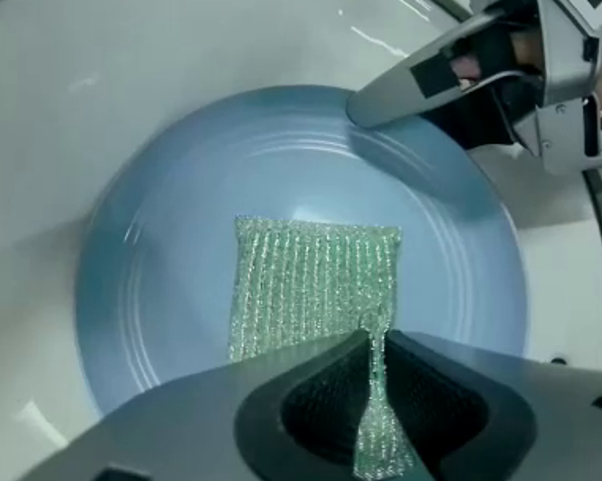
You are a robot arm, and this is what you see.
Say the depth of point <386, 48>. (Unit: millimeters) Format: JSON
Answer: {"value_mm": 158}
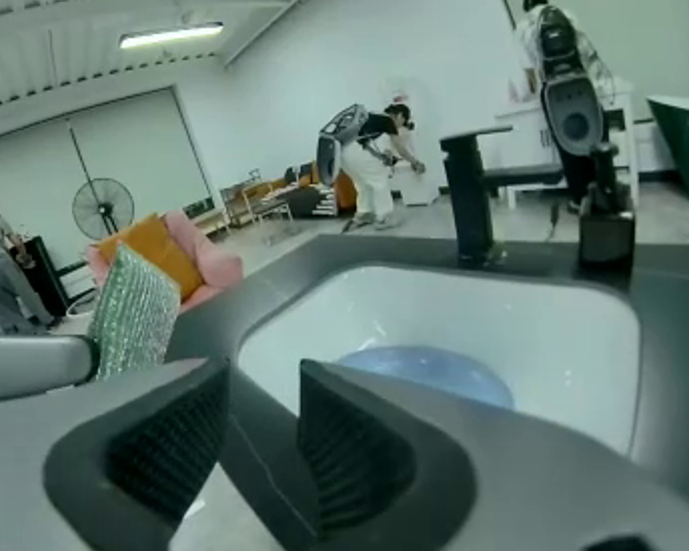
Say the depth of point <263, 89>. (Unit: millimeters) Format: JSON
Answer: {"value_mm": 3712}
